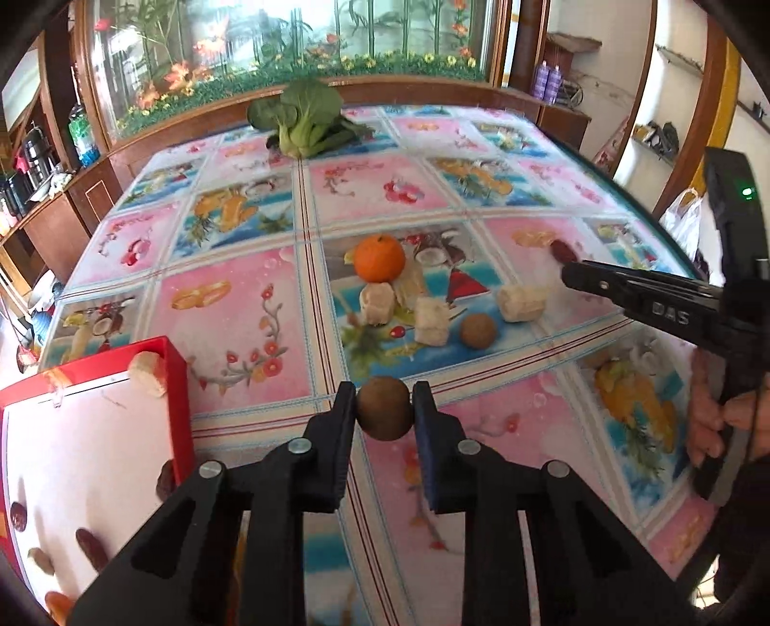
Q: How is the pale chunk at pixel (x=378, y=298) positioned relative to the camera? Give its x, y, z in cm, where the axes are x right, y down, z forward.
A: (-0.2, -1.1, 17.8)
